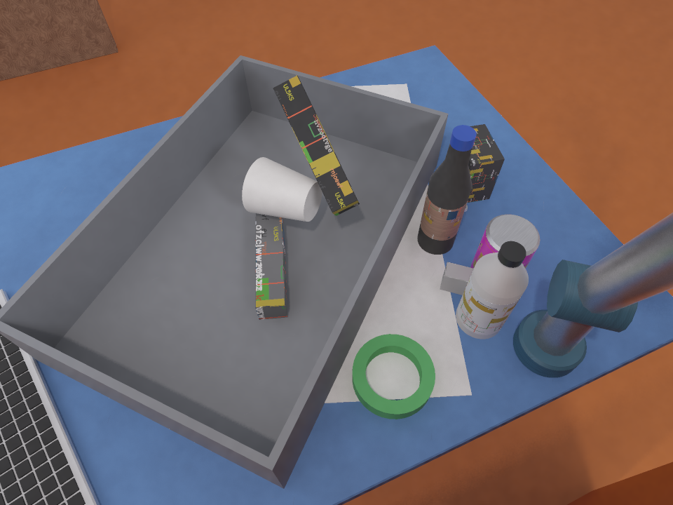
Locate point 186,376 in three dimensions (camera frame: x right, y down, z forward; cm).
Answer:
(-21.0, 17.2, 67.4)

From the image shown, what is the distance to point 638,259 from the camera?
41.0 cm

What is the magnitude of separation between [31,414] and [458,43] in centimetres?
216.2

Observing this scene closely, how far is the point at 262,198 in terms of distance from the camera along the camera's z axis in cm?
71.9

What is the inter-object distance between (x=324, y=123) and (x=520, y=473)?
954mm

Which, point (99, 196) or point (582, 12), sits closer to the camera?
point (99, 196)

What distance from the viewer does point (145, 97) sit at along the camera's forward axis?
2.002 m

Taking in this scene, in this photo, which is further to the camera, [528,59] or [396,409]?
[528,59]

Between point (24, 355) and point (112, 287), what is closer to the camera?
point (24, 355)

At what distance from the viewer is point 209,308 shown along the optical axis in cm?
73.2

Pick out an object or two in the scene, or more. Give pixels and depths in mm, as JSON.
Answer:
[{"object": "block", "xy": [456, 278], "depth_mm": 711}, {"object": "bottle", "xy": [447, 194], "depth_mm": 668}]

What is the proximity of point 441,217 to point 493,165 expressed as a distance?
0.150 meters

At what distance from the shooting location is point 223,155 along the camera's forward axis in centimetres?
91.5

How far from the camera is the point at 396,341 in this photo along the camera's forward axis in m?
0.675

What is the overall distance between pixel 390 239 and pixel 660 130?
5.610ft

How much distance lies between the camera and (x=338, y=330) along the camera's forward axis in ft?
1.913

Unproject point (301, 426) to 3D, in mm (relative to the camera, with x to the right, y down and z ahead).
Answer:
(-40, 201, 560)

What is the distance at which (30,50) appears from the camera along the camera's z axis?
202.4 cm
